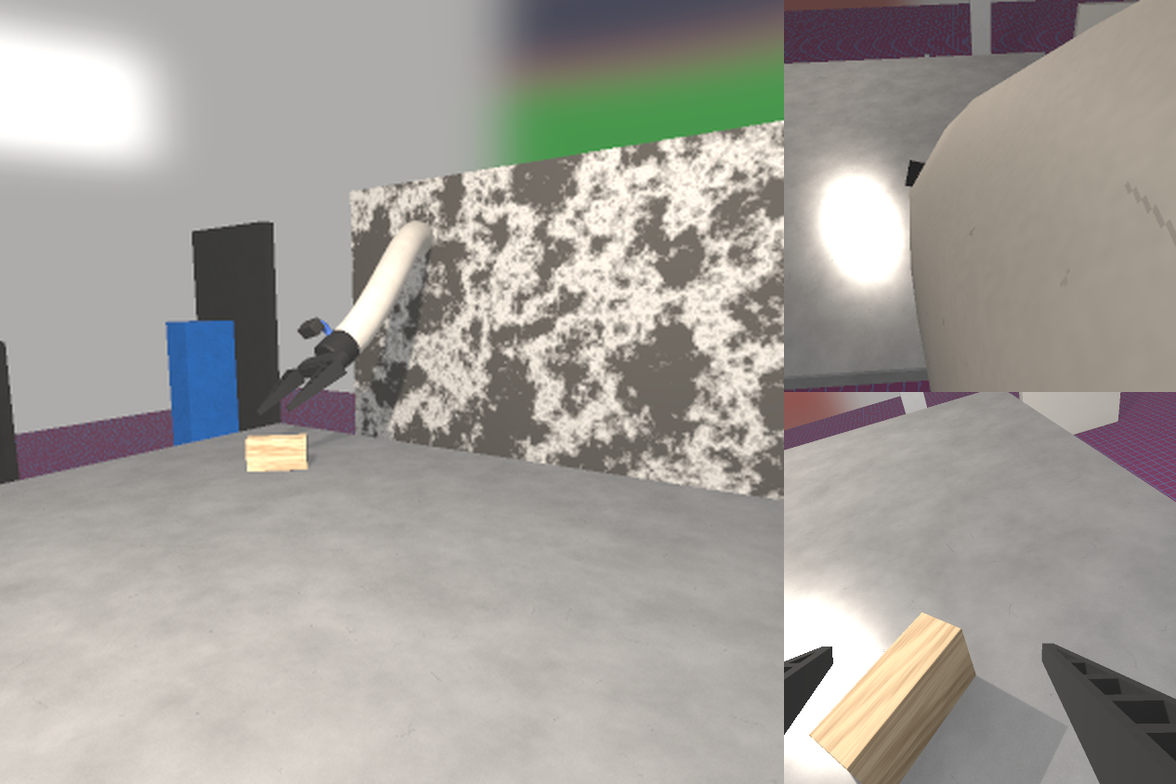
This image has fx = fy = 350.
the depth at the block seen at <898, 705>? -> The depth is 17.0 cm.
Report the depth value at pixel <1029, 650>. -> It's 23.9 cm away.
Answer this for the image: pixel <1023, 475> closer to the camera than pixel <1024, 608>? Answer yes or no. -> no
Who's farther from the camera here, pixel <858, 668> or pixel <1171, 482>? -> Looks like pixel <1171, 482>.
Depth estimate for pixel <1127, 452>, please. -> Maybe 196.9 cm.
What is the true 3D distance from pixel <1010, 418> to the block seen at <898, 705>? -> Around 54.2 cm.
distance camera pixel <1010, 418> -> Roughly 58.2 cm from the viewpoint.
